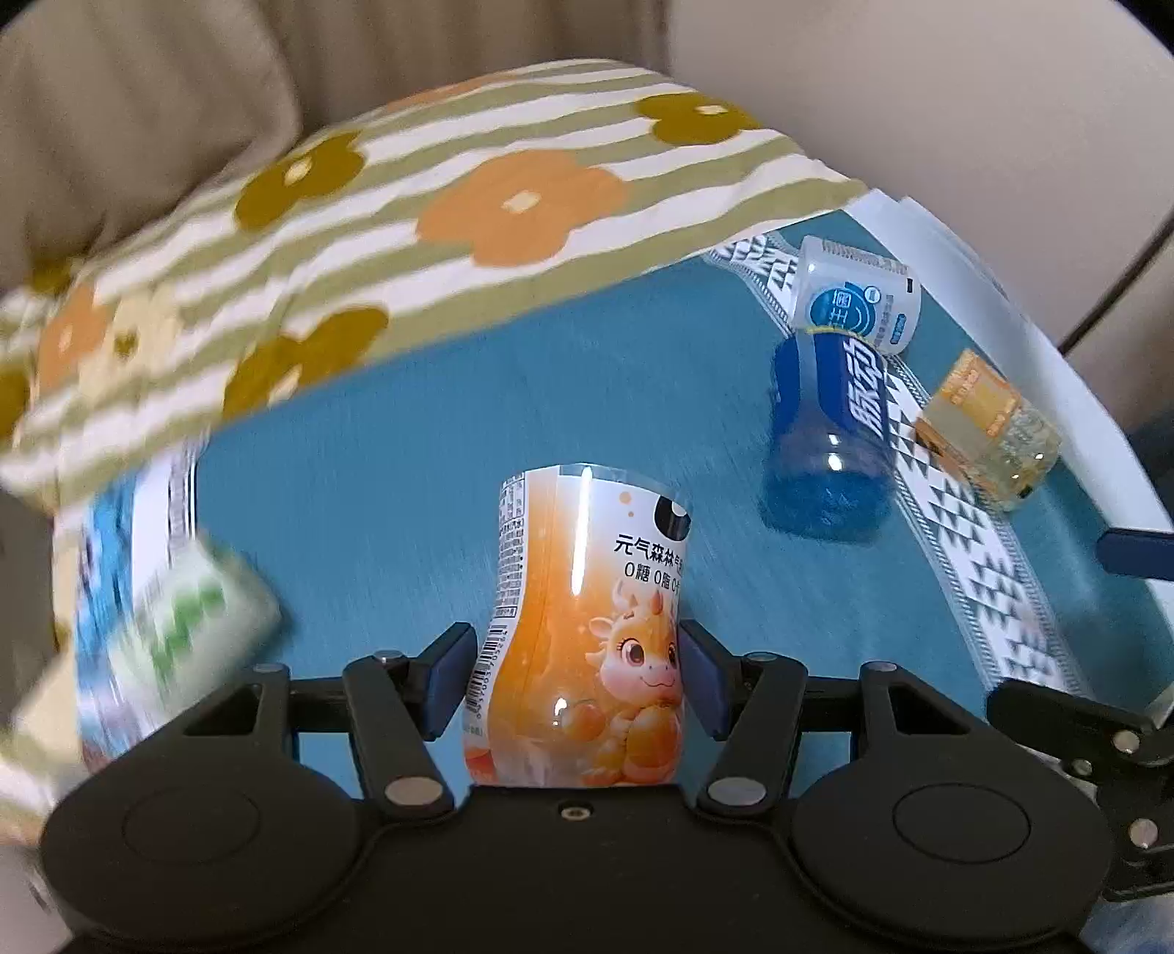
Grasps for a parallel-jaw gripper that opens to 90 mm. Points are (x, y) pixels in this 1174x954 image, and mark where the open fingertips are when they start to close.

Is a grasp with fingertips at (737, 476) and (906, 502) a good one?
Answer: Yes

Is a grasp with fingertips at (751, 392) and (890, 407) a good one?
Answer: Yes

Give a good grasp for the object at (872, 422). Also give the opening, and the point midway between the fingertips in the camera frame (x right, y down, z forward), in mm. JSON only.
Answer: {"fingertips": [[751, 409], [902, 497]], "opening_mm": 86, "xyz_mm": [120, -28, 241]}

